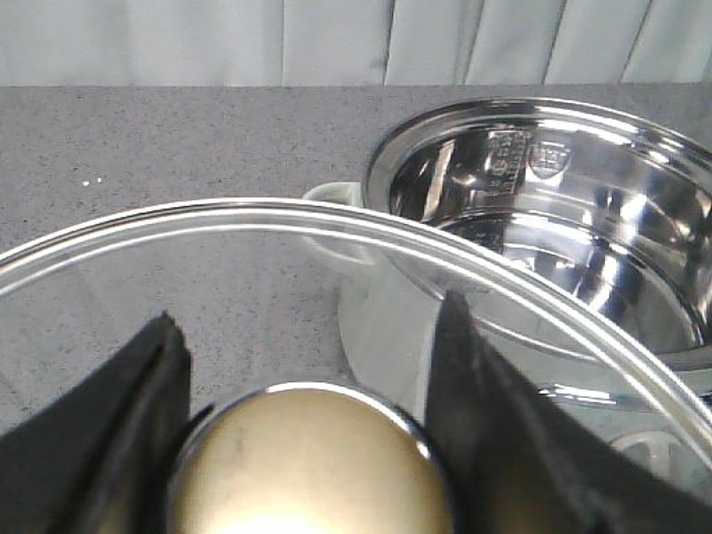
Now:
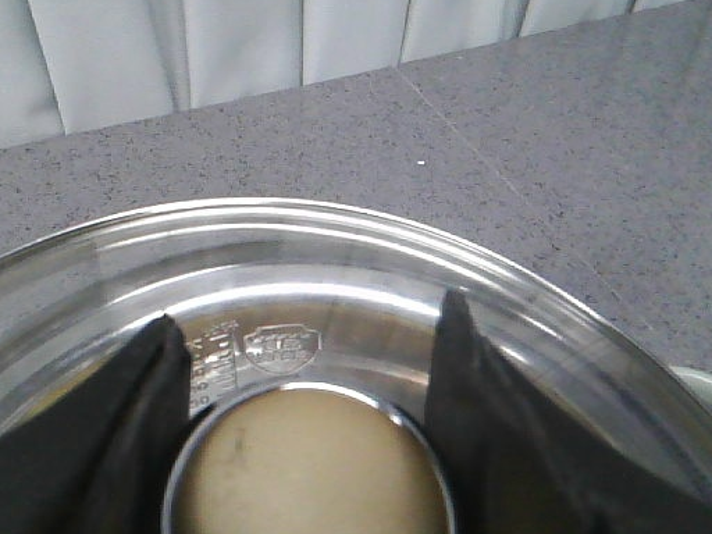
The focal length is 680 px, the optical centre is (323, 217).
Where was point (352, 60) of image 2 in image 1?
[584, 72]
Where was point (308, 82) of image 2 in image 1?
[547, 82]
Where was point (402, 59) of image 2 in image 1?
[621, 78]
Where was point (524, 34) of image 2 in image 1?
out of view
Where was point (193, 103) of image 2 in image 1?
[467, 81]
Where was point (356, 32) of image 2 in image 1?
[592, 51]
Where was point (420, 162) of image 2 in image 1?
hidden
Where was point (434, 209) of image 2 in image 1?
hidden
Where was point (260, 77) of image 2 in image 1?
[516, 71]
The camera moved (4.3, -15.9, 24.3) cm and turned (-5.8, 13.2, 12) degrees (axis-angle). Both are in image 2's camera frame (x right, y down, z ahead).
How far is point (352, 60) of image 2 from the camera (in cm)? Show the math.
Match in image 1: (584, 72)
Lens distortion: small
Corrected for the turn = (584, 72) rotated by (5.8, -13.2, -12) degrees = (381, -26)
Shift in y = -26 - 60 = -86 px
Pixels from centre = -26 - 217 = -243 px
Depth = (focal length · move down - pixels from centre · move ahead) / shift = (680 · (-15.9) - (-243) · 24.3) / (-86) = (-10812 - (-5904.9)) / (-86) = -4907.1 / (-86) = 57.1 cm
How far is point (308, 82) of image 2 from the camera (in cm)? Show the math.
Match in image 1: (547, 82)
Lens distortion: small
Corrected for the turn = (547, 82) rotated by (5.8, -13.2, -12) degrees = (349, -11)
Shift in y = -11 - 82 = -93 px
Pixels from centre = -11 - 217 = -228 px
Depth = (focal length · move down - pixels from centre · move ahead) / shift = (680 · (-15.9) - (-228) · 24.3) / (-93) = (-10812 - (-5540.4)) / (-93) = -5271.6 / (-93) = 56.7 cm
